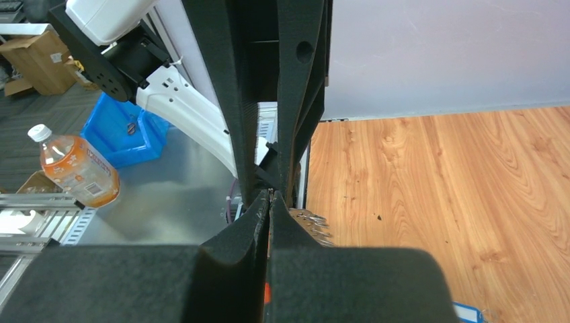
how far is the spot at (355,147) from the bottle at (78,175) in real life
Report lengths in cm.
56.3 cm
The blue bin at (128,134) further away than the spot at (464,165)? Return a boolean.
true
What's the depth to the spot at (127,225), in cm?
59.9 cm
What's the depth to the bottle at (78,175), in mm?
565 mm
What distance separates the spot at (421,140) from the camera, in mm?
593 mm
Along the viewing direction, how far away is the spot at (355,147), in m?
0.616 m
